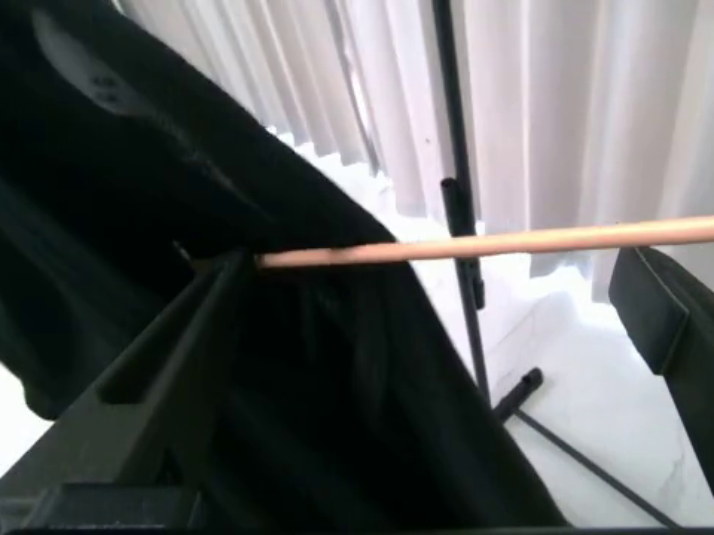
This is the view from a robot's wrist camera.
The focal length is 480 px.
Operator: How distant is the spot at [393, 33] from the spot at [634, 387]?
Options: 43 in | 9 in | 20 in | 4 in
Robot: 43 in
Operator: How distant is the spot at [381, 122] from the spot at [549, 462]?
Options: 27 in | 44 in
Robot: 44 in
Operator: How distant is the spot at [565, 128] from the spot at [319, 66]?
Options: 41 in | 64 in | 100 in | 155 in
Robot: 41 in
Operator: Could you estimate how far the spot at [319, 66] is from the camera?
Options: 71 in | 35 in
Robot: 71 in
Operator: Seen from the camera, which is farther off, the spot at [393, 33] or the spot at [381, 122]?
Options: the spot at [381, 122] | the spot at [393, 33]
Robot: the spot at [381, 122]
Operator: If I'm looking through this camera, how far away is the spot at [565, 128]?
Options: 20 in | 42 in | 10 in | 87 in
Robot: 42 in
